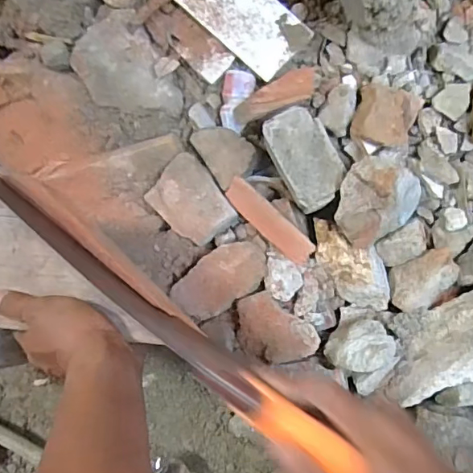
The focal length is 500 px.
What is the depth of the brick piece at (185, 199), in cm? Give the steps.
Endpoints: (167, 165), (227, 230)
True size: about 11.0 cm
Size in the image = sqrt((227 - 167)^2 + (230 - 165)^2) = 88 px
Distance from the camera = focal length * true size / size in the image = 500 * 11.0 / 88 = 62.5 cm
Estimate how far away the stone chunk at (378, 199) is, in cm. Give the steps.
Endpoints: (339, 230), (410, 170)
True size: about 11.2 cm
Size in the image = sqrt((410 - 339)^2 + (230 - 170)^2) = 93 px
Distance from the camera = focal length * true size / size in the image = 500 * 11.2 / 93 = 60.2 cm
